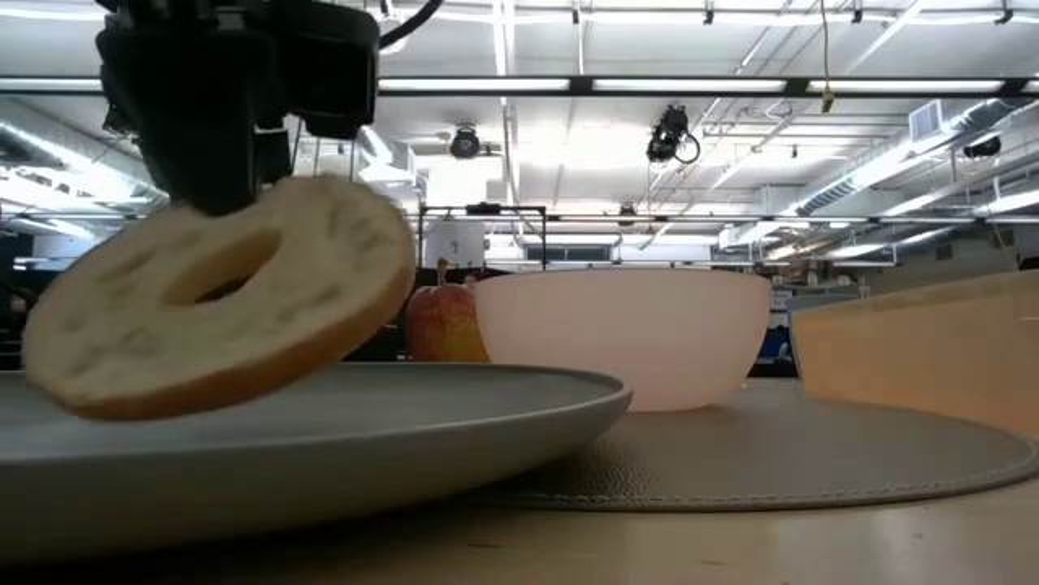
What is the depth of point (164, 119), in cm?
19.3
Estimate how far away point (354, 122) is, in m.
0.281
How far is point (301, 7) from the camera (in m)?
0.249
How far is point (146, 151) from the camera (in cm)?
22.0
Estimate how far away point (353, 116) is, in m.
0.282
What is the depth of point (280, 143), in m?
0.245
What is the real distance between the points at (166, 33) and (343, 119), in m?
0.095
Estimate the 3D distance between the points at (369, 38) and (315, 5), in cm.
3.1
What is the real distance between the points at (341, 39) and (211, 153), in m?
0.091
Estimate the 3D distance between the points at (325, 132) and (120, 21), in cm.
9.9
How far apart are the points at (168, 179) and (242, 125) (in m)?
0.042
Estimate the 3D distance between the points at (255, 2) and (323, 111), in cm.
5.6
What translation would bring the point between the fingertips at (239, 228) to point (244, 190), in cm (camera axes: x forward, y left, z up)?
-0.2, -0.3, 1.3
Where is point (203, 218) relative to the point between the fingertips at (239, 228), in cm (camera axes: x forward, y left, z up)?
1.0, 1.9, 0.5
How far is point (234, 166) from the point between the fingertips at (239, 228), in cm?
2.3
